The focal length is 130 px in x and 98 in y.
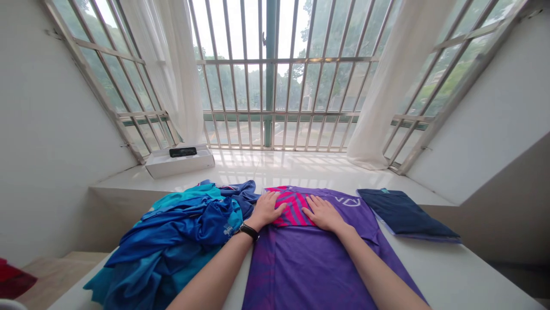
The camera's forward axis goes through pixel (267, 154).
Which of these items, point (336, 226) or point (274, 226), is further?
point (274, 226)

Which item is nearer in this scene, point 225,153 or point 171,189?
point 171,189

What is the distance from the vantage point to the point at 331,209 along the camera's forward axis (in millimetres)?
443

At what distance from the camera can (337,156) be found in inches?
43.43

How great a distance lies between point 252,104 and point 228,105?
20.7 cm

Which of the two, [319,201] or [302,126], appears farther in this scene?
[302,126]

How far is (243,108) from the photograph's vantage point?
105.5 cm

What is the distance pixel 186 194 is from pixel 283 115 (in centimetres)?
93.2

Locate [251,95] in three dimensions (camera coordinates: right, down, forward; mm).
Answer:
(-131, -638, 1092)

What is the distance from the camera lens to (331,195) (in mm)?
538

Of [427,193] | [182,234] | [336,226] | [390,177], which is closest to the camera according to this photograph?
[182,234]

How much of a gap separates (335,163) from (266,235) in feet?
2.61

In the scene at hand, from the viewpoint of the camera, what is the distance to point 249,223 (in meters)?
0.37

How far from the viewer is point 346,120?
1051 mm

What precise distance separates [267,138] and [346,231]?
3.256 feet

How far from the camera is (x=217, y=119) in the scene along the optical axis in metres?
1.12

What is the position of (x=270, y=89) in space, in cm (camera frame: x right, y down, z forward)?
(1.7, -63.9, 98.9)

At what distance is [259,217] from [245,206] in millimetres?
78

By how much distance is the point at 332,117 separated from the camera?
105.6cm

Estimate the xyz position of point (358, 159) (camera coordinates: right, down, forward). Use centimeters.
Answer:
(66.0, 4.6, 96.3)

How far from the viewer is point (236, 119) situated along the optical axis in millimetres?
1112

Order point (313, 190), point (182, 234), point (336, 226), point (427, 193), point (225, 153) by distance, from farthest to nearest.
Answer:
point (225, 153) > point (427, 193) > point (313, 190) > point (336, 226) > point (182, 234)

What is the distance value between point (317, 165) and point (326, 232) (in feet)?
2.06
